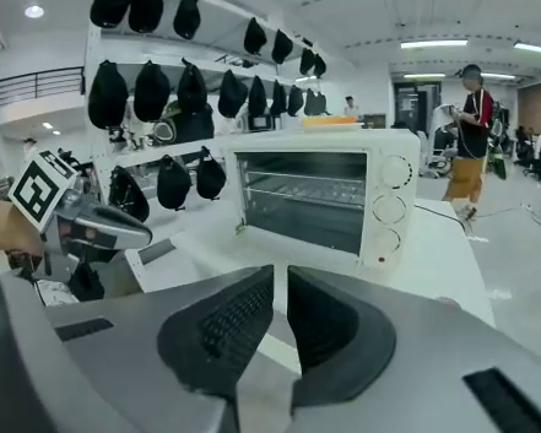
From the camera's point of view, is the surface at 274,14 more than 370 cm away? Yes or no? No.
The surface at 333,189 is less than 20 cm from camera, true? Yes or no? No.
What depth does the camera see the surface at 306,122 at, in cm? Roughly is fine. 38 cm.
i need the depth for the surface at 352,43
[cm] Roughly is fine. 280 cm.
